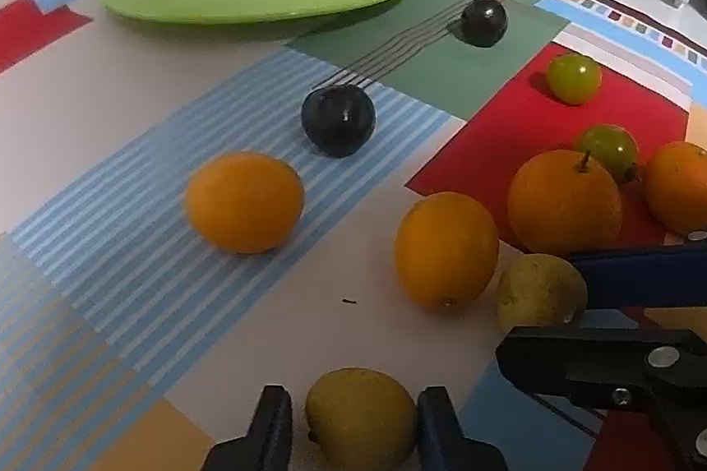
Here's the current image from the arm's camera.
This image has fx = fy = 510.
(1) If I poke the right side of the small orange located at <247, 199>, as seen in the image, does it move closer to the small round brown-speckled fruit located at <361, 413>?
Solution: no
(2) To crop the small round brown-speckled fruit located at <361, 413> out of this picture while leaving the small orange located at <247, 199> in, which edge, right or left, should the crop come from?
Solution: right
